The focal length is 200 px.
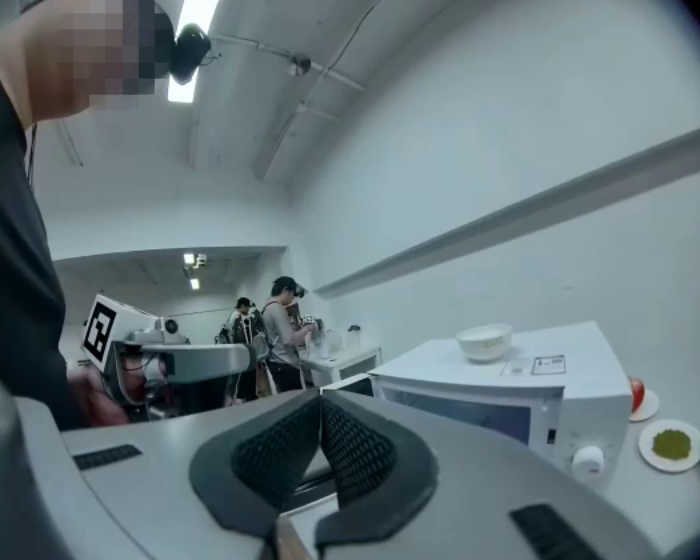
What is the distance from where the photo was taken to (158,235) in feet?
5.207

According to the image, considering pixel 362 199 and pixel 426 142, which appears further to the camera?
pixel 362 199

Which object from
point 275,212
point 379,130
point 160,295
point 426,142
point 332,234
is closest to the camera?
point 426,142

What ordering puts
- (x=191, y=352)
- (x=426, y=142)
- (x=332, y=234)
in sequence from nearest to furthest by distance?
1. (x=191, y=352)
2. (x=426, y=142)
3. (x=332, y=234)

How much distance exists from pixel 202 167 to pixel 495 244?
3.038 m

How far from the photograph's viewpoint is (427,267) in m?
1.476

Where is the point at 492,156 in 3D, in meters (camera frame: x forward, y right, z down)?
(0.938, 0.807, -0.692)

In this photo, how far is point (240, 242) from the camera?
2178 mm

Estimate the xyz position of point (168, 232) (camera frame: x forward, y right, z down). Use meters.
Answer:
(1.666, -1.934, -0.553)

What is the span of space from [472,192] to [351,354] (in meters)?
1.570

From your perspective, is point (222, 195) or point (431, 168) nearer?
point (431, 168)

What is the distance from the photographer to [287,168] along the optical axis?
2435 mm

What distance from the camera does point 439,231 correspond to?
1.251 m

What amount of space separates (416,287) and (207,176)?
8.807 ft

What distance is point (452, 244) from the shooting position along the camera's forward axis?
51.75 inches

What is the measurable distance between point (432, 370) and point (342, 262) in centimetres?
172.5

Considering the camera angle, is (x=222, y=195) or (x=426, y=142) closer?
(x=426, y=142)

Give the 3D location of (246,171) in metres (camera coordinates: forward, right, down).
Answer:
(2.370, -1.374, -1.510)

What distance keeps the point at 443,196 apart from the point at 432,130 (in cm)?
48.2

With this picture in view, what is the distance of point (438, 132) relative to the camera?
115.1 centimetres

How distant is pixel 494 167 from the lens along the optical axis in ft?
3.101

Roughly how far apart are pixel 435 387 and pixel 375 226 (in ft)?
4.918

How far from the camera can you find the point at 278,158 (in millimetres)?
2191
